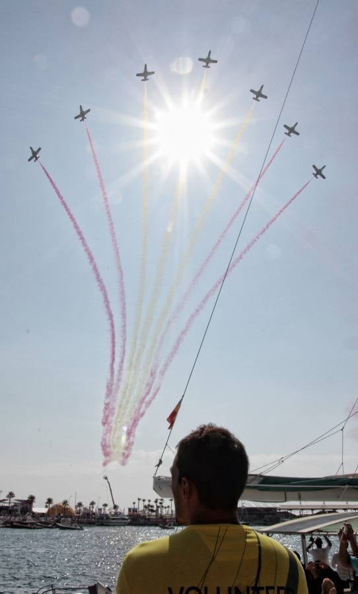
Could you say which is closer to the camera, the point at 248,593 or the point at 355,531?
the point at 248,593

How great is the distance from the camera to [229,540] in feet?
7.55

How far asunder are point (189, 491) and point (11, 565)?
64.1 meters

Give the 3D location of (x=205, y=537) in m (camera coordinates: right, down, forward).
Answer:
(0.13, 1.16, 2.29)

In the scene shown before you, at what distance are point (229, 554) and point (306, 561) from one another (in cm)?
1370

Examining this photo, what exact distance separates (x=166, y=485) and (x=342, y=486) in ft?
26.7

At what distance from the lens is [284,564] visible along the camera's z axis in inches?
93.0

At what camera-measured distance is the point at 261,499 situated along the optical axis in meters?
22.2

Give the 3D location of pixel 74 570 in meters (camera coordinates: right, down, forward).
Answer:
(-11.49, 30.23, 52.62)

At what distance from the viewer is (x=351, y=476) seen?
21.9 m

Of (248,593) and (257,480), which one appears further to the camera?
(257,480)

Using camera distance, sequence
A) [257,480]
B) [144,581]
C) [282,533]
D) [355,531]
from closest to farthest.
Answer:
[144,581], [282,533], [355,531], [257,480]

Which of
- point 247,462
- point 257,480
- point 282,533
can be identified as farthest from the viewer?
point 257,480

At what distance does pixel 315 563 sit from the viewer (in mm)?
12539

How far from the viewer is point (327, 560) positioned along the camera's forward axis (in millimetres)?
15000

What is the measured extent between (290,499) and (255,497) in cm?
173

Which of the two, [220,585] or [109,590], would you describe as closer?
[220,585]

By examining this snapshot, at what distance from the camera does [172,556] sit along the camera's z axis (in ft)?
7.28

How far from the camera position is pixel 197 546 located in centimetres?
226

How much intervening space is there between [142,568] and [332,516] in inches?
534

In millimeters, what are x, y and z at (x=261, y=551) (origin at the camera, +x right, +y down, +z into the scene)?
(400, 1240, 2320)

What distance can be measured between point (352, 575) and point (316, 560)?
1.11 metres

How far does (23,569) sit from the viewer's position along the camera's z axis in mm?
52469
